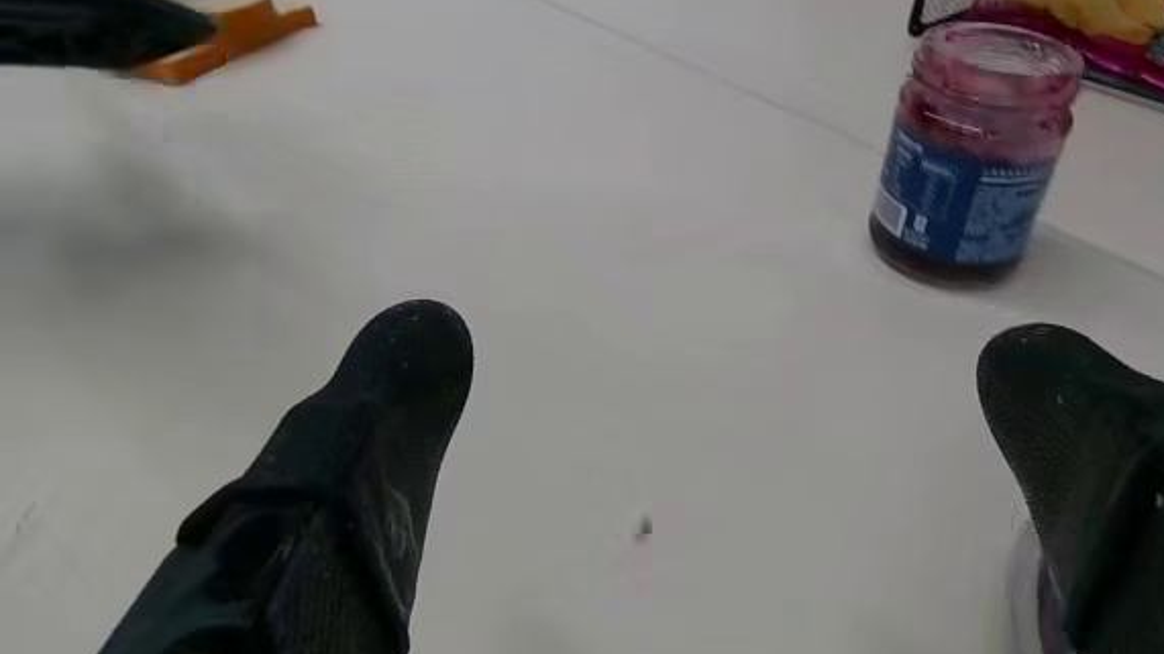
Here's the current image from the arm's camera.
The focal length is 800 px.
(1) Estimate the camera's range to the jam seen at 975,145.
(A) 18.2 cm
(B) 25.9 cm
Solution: B
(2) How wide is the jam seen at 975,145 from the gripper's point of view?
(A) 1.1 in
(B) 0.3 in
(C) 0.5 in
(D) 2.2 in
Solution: D
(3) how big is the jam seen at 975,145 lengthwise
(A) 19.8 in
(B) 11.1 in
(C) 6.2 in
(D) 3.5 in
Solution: D
